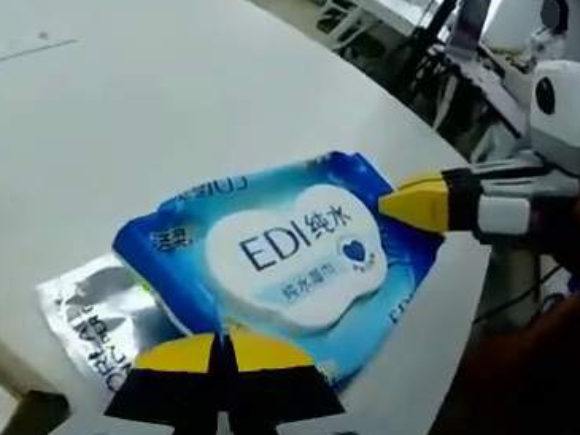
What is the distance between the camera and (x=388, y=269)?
187 mm

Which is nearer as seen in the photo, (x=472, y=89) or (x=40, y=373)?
(x=40, y=373)

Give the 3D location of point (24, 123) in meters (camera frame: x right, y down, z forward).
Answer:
(-0.232, -0.081, 0.220)

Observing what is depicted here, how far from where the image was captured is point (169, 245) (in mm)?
135

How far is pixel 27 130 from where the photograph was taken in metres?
0.22

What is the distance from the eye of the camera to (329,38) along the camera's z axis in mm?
1883

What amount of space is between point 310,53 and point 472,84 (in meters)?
0.35

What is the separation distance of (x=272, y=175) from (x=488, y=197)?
125mm

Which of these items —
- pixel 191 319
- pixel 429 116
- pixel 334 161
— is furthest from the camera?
pixel 429 116

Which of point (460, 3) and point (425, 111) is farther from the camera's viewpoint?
point (425, 111)

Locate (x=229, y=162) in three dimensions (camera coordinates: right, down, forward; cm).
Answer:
(-5.4, -4.9, 29.6)

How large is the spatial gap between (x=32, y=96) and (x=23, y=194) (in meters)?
0.13

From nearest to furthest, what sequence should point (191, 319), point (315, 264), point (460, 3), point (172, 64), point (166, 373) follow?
point (166, 373)
point (191, 319)
point (315, 264)
point (172, 64)
point (460, 3)

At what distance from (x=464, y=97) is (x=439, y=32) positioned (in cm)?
115.2

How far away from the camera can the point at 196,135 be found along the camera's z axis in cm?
29.9

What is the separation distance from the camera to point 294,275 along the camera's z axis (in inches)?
6.23

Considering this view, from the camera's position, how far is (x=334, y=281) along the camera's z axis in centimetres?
16.5

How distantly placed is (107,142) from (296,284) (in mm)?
207

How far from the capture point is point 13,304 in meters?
0.15

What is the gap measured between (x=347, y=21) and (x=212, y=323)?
83.19 inches

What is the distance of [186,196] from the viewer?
0.15 m

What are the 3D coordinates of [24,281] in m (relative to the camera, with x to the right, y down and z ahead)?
(-0.161, 0.045, 0.158)

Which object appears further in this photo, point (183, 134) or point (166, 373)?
point (183, 134)
